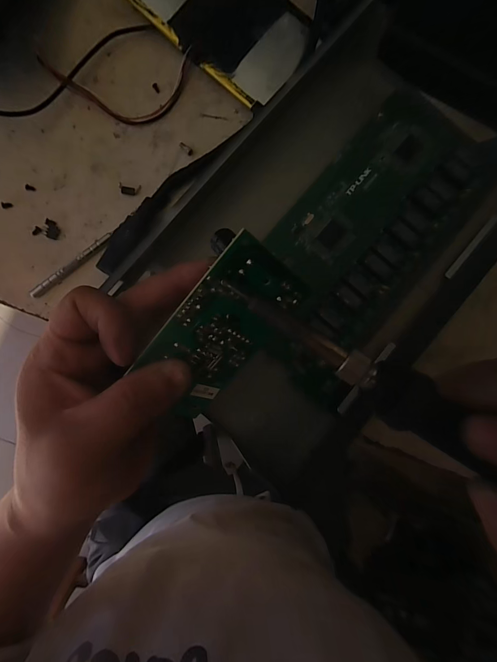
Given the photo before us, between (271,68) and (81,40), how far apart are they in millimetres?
144

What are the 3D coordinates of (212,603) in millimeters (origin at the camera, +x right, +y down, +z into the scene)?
(-29, 202, 245)

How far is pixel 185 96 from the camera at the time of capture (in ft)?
0.785

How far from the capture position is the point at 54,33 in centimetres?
22.0

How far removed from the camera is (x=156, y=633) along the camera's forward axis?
21.9cm

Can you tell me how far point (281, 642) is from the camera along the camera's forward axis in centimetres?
22.6

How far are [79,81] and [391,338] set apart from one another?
28.8 cm

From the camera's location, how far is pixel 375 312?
9.55 inches

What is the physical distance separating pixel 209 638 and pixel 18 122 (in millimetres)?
387

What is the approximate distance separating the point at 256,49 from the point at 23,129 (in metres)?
0.182

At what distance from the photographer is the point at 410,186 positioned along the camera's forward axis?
0.810 ft

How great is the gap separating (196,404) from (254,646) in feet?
0.582

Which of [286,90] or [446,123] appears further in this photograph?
[446,123]

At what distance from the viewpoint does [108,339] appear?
0.435 feet

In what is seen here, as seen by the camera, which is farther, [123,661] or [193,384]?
[123,661]

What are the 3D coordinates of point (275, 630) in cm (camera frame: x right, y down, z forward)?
(1.6, 20.7, 23.3)

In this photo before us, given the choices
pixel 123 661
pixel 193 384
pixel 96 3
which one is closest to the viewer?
pixel 193 384

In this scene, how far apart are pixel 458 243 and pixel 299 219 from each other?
10.4 centimetres

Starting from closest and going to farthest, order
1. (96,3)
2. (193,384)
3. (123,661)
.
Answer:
(193,384) → (123,661) → (96,3)

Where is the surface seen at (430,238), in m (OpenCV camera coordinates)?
(0.132, -0.069, 0.250)

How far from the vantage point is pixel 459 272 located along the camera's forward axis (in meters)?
0.219

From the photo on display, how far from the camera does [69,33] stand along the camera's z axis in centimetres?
22.5
